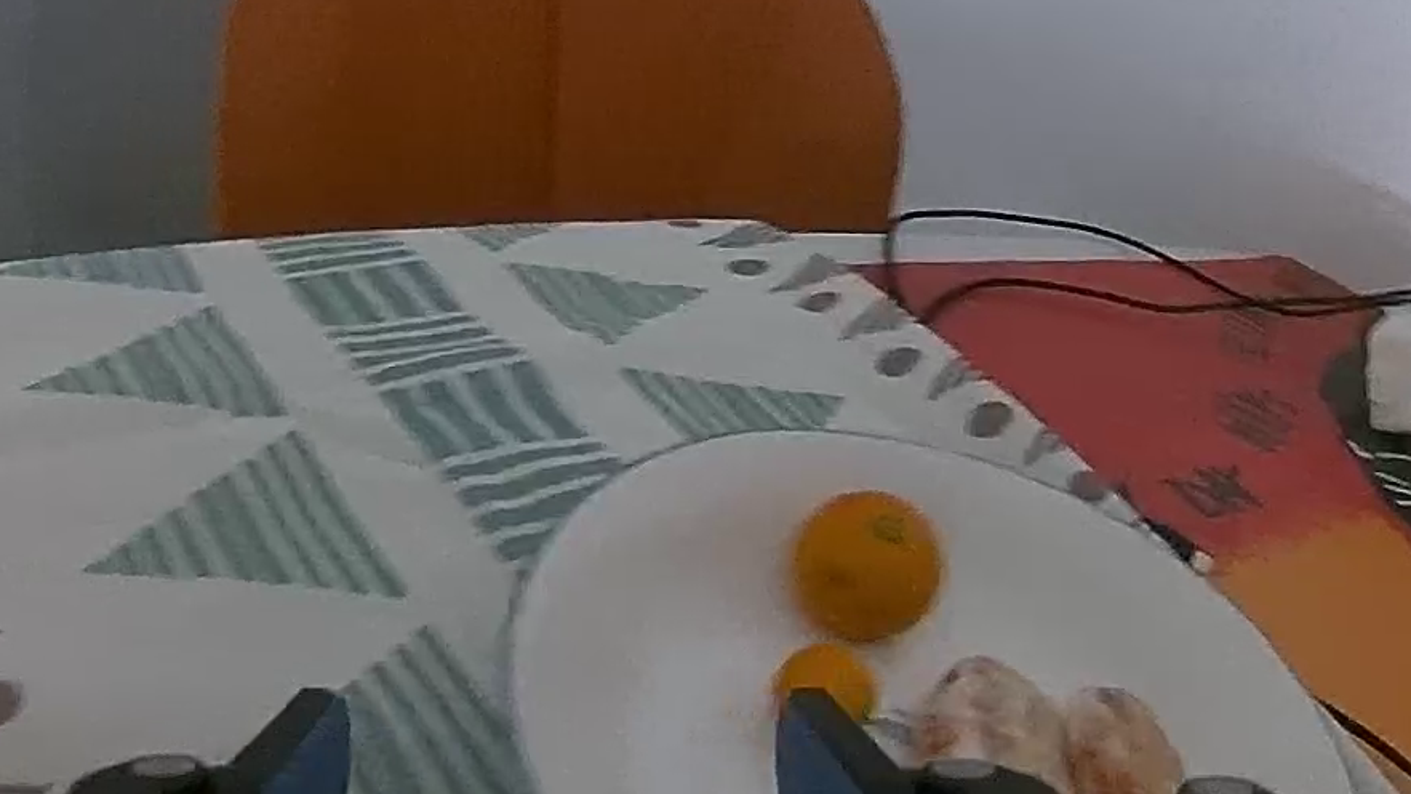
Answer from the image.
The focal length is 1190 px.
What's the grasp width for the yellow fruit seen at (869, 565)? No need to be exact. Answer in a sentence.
The real-world width of the yellow fruit seen at (869, 565) is close to 38 millimeters.
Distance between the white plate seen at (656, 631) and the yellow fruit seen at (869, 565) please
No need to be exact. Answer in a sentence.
The segment joining the white plate seen at (656, 631) and the yellow fruit seen at (869, 565) has a length of 57 millimeters.
